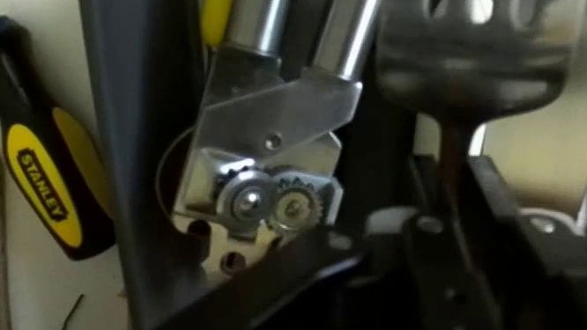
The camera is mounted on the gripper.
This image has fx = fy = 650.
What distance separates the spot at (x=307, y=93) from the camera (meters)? 0.205 meters.
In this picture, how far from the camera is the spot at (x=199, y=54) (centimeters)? 23.9 centimeters.
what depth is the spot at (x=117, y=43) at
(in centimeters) 20.2 centimeters.
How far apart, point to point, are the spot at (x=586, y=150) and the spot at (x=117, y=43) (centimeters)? 15.1 centimeters.
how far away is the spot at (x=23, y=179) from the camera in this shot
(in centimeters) 24.6 centimeters.
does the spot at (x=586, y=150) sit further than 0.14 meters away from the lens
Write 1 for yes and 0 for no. 1
